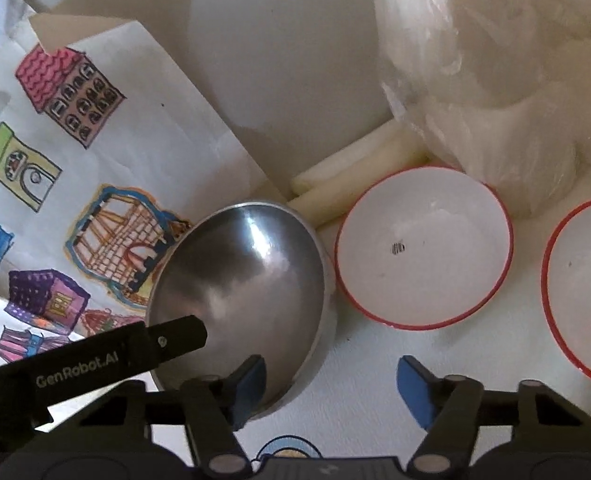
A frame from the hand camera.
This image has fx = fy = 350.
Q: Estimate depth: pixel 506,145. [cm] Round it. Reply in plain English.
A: Along the camera's viewing axis, pixel 506,145 is 13 cm out.
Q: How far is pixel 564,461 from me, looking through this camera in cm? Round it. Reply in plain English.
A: Pixel 564,461 has a depth from the camera of 4 cm.
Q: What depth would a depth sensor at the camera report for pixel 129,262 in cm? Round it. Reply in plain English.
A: Pixel 129,262 is at a depth of 22 cm.
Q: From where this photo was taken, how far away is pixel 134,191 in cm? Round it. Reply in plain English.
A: Seen from the camera, pixel 134,191 lies at a depth of 19 cm.
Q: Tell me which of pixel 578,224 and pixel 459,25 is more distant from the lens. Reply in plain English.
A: Comparing pixel 578,224 with pixel 459,25, the object at greater depth is pixel 578,224.
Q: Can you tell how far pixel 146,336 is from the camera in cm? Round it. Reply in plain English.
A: In camera coordinates, pixel 146,336 has a depth of 13 cm.
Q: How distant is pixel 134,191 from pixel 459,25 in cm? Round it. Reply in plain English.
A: From pixel 459,25 to pixel 134,191 it is 18 cm.
